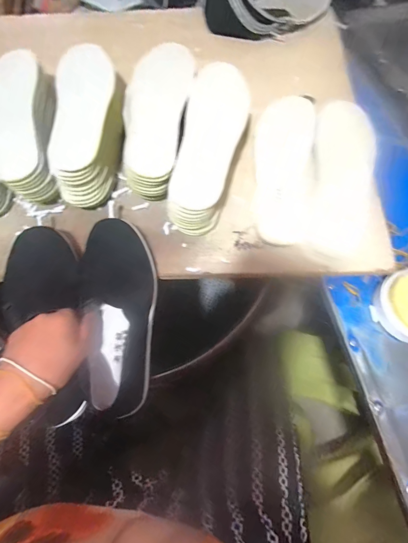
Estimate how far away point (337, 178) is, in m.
0.416
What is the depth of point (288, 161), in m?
0.414
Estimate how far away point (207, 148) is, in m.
0.400
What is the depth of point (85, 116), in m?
0.404
